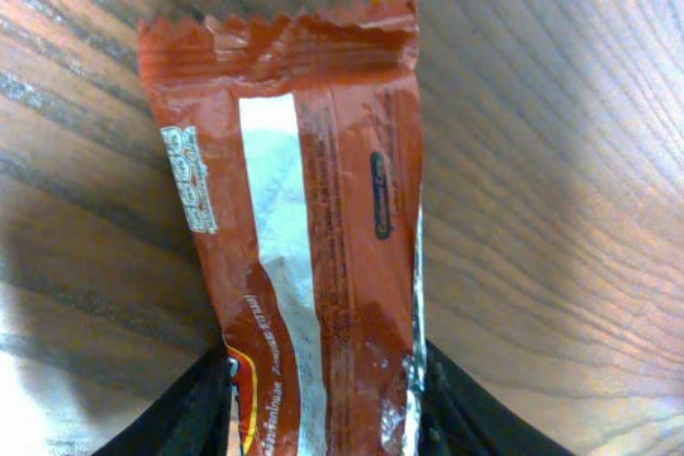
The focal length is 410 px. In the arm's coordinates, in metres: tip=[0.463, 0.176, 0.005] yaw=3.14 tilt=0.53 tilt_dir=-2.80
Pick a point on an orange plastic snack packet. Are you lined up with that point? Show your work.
Orange plastic snack packet: pixel (285, 94)
Going straight down, the gripper lands at: (304, 377)
Gap right in the image ≈ -0.008 m
Gap up in the image ≈ 0.061 m
Image right, in the arm's axes = (cos(yaw), sin(yaw)) = (cos(3.14), sin(3.14)) = (-1.000, 0.002)
Image up, in the arm's axes = (-sin(yaw), cos(yaw)) = (-0.002, -1.000)
Move = gap right · image right + gap up · image up = -0.008 · (-1.000, 0.002) + 0.061 · (-0.002, -1.000) = (0.008, -0.061) m
New position = tip + move = (0.463, 0.176) + (0.008, -0.061) = (0.471, 0.115) m
Distance to move = √(0.008² + (-0.061)²) = 0.062 m
Lined up (within 0.02 m)? 0.062 ≥ 0.02, so no
